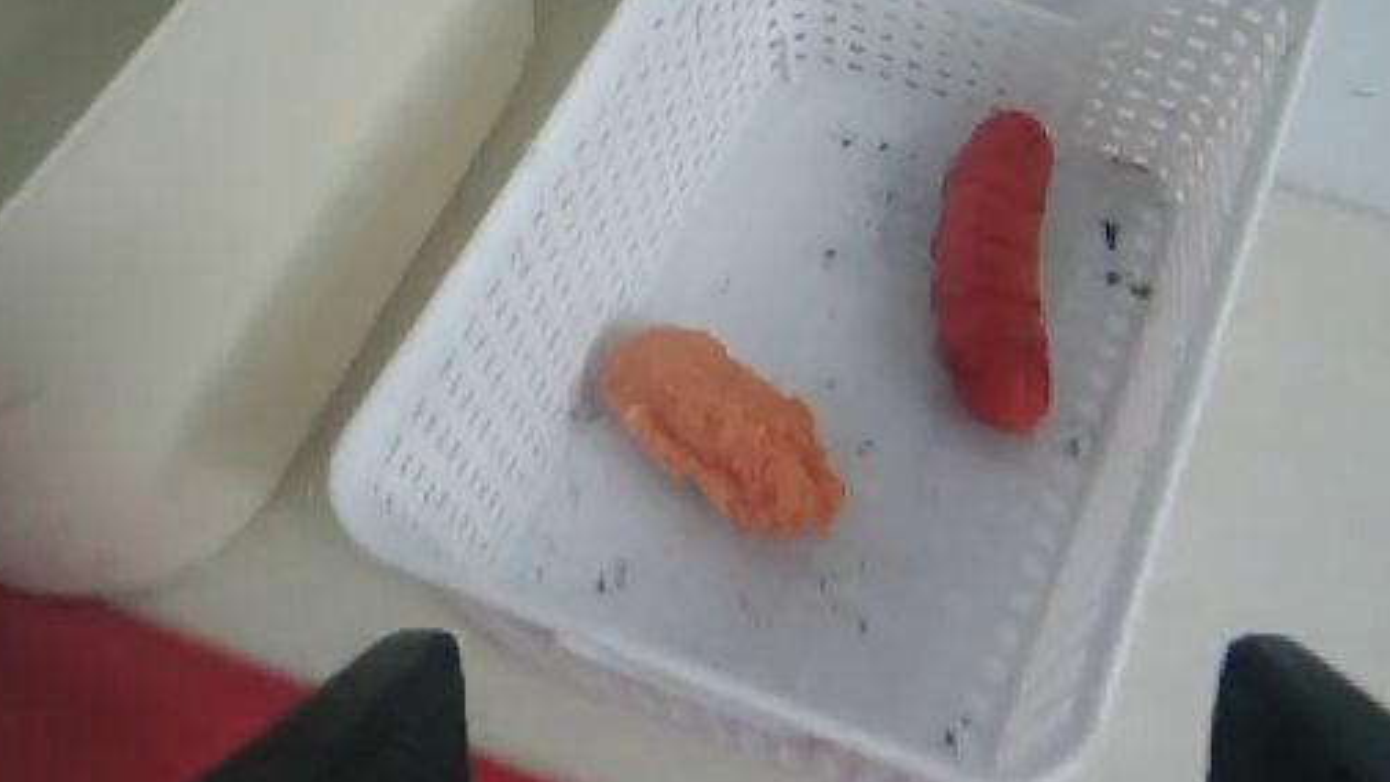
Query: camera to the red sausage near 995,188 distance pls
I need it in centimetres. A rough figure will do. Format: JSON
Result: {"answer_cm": 36}
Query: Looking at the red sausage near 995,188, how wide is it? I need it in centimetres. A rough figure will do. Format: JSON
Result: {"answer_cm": 3}
